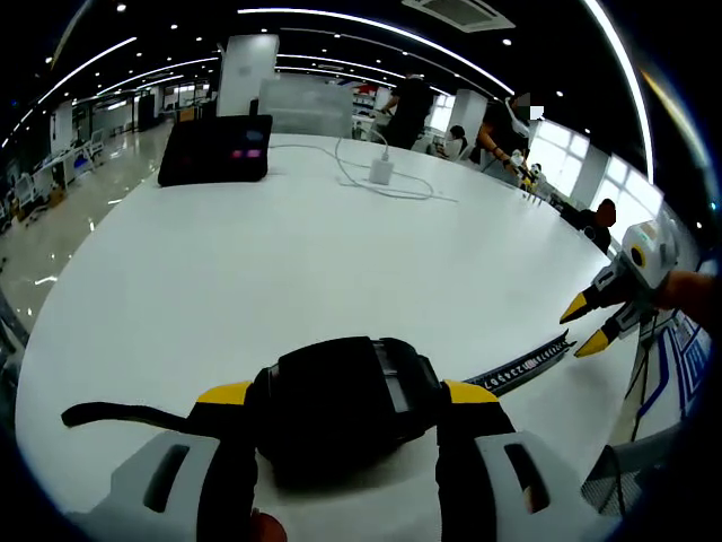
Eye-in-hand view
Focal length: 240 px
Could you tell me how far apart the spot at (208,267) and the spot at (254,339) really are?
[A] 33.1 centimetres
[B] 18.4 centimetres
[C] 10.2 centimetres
[C]
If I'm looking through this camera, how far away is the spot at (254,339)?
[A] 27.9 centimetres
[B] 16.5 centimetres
[B]
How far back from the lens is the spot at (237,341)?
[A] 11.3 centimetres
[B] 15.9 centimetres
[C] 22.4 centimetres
[B]
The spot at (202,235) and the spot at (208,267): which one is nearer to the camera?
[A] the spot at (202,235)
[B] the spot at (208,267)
[B]
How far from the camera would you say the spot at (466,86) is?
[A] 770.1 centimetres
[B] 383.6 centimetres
[B]
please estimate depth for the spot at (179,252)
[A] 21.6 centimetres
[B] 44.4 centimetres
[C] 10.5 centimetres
[A]
